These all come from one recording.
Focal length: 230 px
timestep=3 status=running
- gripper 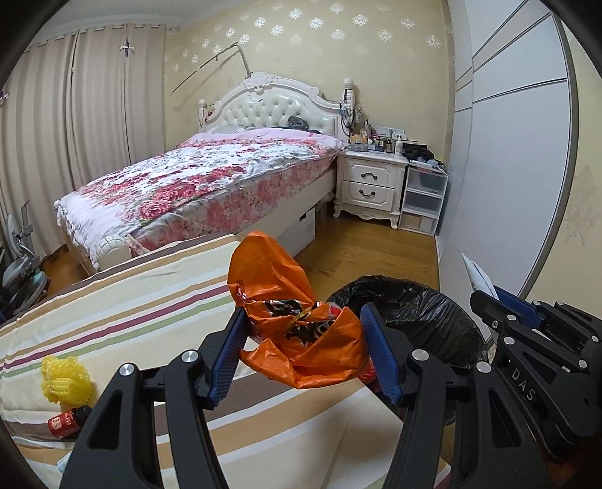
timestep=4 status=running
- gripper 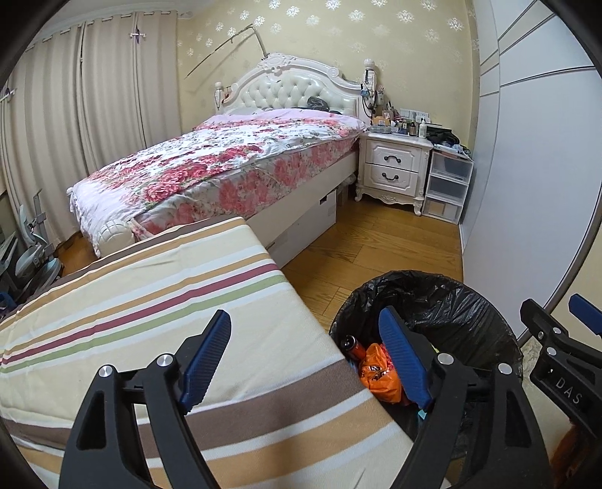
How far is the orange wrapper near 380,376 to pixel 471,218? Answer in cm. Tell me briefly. Around 139.4 cm, point to point.
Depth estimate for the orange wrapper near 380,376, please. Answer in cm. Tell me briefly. The depth is 24.8 cm.
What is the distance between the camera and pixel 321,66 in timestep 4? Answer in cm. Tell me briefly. 156.6 cm from the camera.
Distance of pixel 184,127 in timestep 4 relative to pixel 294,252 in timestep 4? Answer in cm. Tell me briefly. approx 267.8 cm
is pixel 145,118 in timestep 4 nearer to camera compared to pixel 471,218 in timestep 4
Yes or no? No
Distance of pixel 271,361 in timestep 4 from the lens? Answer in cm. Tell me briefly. 15.9 cm or so.
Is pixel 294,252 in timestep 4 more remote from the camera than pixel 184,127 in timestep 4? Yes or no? No
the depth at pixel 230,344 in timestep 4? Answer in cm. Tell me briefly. The depth is 17.0 cm.
